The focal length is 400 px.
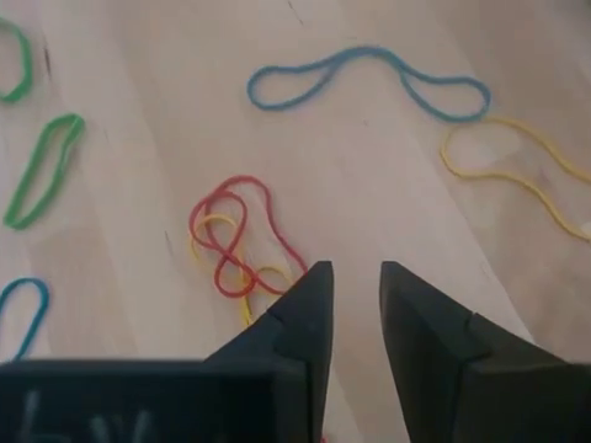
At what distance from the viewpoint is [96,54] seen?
273mm

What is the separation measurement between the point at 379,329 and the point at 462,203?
7.8 cm

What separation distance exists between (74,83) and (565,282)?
0.314 meters

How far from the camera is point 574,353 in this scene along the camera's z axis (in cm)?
17.7

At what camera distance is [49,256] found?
0.792 ft

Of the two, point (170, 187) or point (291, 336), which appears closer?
point (291, 336)

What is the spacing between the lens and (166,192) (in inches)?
9.36

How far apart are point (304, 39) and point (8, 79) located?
0.206 metres

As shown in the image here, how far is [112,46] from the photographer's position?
27.3 centimetres

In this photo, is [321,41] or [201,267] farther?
[321,41]

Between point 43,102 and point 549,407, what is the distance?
31.6 cm

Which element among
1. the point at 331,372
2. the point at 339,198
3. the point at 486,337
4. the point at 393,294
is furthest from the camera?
the point at 339,198

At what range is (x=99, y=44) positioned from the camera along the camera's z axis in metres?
0.275

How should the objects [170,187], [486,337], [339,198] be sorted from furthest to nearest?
[170,187], [339,198], [486,337]

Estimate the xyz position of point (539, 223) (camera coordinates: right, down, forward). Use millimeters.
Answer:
(123, 1, 194)

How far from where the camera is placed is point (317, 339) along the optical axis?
69mm

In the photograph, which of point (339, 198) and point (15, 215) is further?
point (15, 215)

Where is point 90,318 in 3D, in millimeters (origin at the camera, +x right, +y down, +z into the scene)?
(-113, 54, 227)

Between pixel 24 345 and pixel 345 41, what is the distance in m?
0.255

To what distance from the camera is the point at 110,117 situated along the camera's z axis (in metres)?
0.258

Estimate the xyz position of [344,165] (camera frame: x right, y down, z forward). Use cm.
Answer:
(2.7, -3.1, 22.1)

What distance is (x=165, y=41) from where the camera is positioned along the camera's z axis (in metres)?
0.266

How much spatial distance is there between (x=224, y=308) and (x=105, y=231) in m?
0.087
